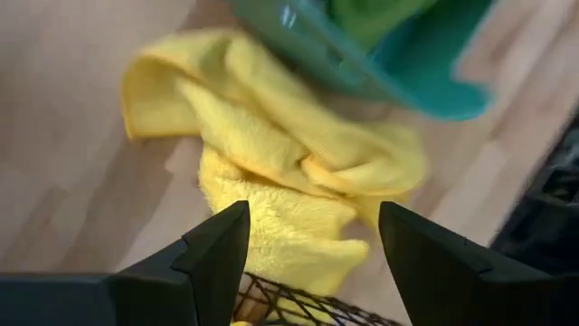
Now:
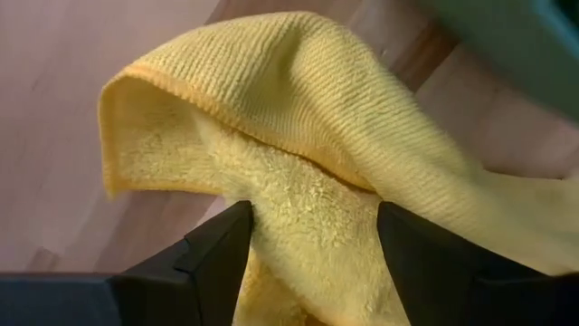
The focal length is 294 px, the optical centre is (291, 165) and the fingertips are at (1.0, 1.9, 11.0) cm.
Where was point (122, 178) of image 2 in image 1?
[136, 127]
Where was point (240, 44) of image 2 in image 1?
[202, 44]
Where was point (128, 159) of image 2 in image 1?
[139, 114]
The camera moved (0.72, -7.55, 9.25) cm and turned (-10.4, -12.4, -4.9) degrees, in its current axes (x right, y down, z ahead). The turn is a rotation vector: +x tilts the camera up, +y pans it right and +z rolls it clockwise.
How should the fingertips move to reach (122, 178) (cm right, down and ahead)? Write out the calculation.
In image 1: (136, 127)
Lens distortion: small
Corrected for the turn = (136, 127) rotated by (10.4, 12.4, 4.9) degrees = (211, 66)
Disparity in y = 66 − 178 = -112 px
Pixels from centre = 66 − 165 = -99 px
Depth = (focal length × move down − pixels from centre × move ahead) / disparity = (294 × (-7.55) − (-99) × 9.25) / (-112) = (-2219.7 − (-915.75)) / (-112) = -1303.95 / (-112) = 11.6 cm
Right of the camera = (x − centre x) × depth / focal length = (122 − 291) × 11.6 / 294 = -6.7 cm
Down from the camera = (y − centre y) × depth / focal length = (178 − 165) × 11.6 / 294 = 0.5 cm
From the fingertips = (right, down, depth) − fingertips = (-6.7, 0.5, 11.6) − (1.0, 1.9, 11.0) = (-7.7, -1.4, 0.6) cm
Between the fingers? no
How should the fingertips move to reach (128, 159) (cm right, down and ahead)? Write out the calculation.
In image 1: (139, 114)
Lens distortion: small
Corrected for the turn = (139, 114) rotated by (10.4, 12.4, 4.9) degrees = (214, 53)
Disparity in y = 53 − 159 = -106 px
Pixels from centre = 53 − 165 = -112 px
Depth = (focal length × move down − pixels from centre × move ahead) / disparity = (294 × (-7.55) − (-112) × 9.25) / (-106) = (-2219.7 − (-1036)) / (-106) = -1183.7 / (-106) = 11.2 cm
Right of the camera = (x − centre x) × depth / focal length = (128 − 291) × 11.2 / 294 = -6.2 cm
Down from the camera = (y − centre y) × depth / focal length = (159 − 165) × 11.2 / 294 = -0.2 cm
From the fingertips = (right, down, depth) − fingertips = (-6.2, -0.2, 11.2) − (1.0, 1.9, 11.0) = (-7.2, -2.1, 0.2) cm
Between the fingers? no
